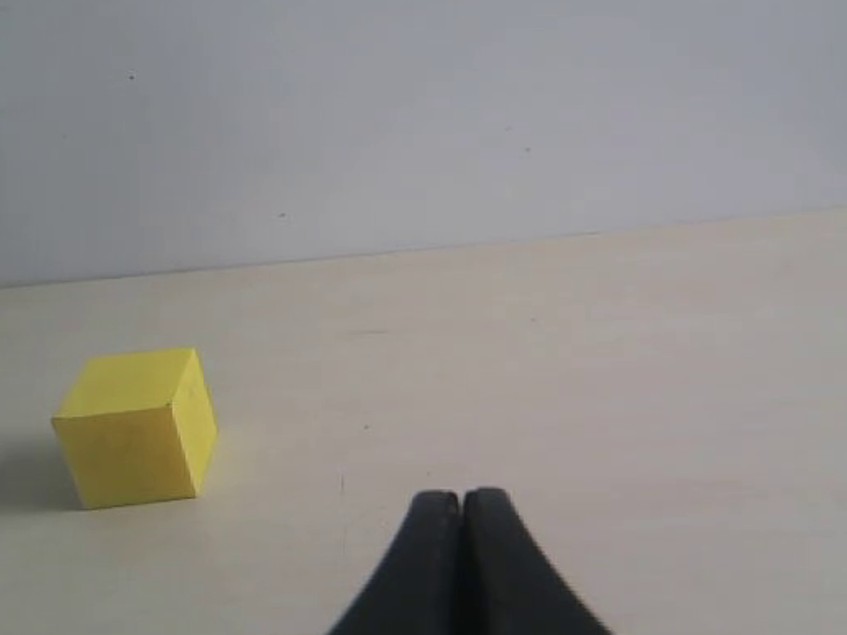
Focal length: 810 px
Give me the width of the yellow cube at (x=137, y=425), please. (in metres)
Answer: The estimated width of the yellow cube at (x=137, y=425) is 0.080 m.
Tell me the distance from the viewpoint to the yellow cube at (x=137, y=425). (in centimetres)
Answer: In camera coordinates, the yellow cube at (x=137, y=425) has a depth of 39.3 cm.
